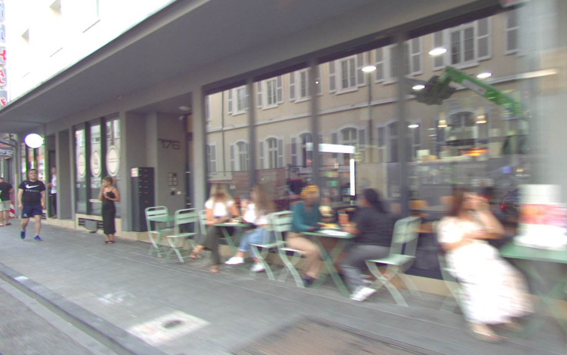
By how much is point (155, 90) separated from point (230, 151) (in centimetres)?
233

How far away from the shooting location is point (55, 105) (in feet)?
36.4

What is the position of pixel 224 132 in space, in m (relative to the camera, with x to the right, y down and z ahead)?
(-1.15, -0.86, 7.84)

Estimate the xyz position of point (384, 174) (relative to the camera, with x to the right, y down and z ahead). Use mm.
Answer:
(2988, -81, 11282)

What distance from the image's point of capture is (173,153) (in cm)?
1021

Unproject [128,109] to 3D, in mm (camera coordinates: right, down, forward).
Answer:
(-3710, -1591, 9686)

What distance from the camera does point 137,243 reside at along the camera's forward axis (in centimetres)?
929

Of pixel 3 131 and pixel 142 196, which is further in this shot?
pixel 3 131

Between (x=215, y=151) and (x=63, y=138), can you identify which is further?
(x=63, y=138)

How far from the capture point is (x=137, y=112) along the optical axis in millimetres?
9989

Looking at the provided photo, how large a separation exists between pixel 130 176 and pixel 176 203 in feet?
4.20

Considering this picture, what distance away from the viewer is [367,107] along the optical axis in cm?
1094

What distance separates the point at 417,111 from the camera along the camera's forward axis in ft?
54.5

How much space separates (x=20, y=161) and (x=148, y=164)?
1043 cm

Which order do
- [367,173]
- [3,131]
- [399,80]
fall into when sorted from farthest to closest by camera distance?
[3,131] > [367,173] > [399,80]

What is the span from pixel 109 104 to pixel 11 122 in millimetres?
5857

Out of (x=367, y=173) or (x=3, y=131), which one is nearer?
(x=367, y=173)

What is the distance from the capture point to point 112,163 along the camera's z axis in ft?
34.7

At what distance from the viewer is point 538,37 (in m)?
1.77

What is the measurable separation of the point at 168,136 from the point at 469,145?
7.66m

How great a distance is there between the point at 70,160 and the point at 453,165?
12.4 metres

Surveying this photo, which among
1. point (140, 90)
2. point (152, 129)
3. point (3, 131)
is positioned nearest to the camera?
point (140, 90)

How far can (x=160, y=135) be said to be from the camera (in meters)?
9.98
